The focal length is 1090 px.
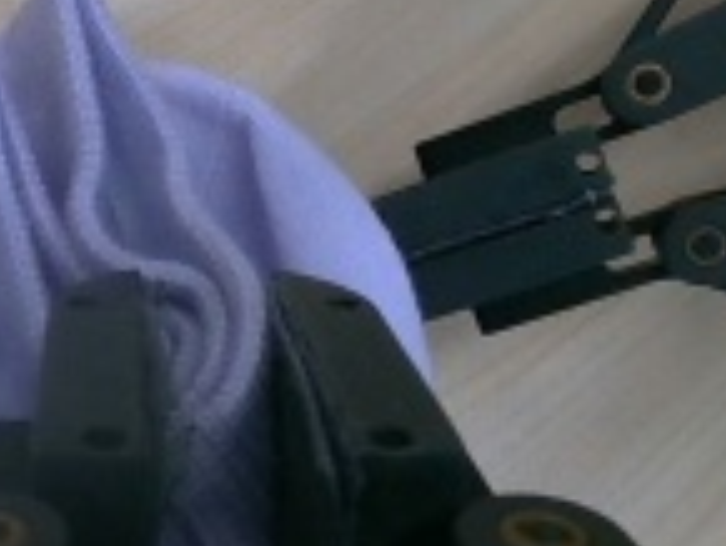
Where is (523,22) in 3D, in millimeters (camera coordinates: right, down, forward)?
(26, -43, 198)

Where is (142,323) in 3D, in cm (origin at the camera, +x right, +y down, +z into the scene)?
(-1.9, 0.4, 9.3)

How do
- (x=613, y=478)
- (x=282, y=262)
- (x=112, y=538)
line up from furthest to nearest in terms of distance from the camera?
(x=613, y=478) > (x=282, y=262) > (x=112, y=538)

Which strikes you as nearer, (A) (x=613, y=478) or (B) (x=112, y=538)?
(B) (x=112, y=538)

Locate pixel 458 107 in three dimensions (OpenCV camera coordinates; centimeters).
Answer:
(1.4, -2.7, 18.9)

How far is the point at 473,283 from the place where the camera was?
122mm

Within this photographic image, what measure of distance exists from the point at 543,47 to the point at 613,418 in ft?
0.214

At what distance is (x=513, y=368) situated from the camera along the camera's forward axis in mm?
192

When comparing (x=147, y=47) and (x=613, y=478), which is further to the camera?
(x=613, y=478)

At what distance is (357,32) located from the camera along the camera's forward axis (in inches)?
7.05

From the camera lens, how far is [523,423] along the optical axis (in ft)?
0.629

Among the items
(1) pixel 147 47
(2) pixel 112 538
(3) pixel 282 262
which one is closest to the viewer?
(2) pixel 112 538

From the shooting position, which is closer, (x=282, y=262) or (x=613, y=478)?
(x=282, y=262)

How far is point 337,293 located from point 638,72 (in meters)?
0.048

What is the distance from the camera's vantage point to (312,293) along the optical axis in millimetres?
100

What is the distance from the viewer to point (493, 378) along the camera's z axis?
18.9 cm

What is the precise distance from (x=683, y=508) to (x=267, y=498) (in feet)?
0.428

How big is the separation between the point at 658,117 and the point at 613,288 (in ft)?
0.073

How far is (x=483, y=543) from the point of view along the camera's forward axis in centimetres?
7.4

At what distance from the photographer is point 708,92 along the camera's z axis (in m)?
0.130

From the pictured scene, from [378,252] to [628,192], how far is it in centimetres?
10.5

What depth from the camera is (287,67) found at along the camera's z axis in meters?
0.171

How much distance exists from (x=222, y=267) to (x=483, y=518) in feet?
0.124
